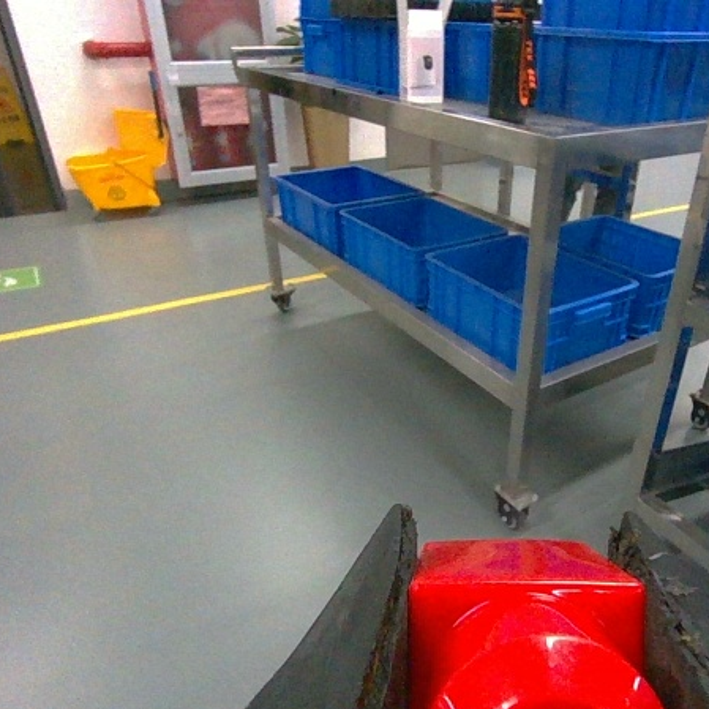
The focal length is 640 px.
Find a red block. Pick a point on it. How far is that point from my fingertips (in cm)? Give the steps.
Where the fingertips would meet: pixel (504, 537), depth ≈ 10.1 cm
Red block: pixel (525, 624), depth ≈ 7.6 cm
Forward = object depth − fingertip depth = 7.6 − 10.1 = -2.5 cm
Right of the fingertips ≈ 0.0 cm
Down from the fingertips ≈ 0.5 cm
Straight-line distance = √(forward² + right² + down²) = √((-2.5)² + 0.0² + 0.5²) = 2.5 cm
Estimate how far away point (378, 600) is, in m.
0.074
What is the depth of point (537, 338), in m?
1.275
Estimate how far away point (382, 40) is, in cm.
164.7
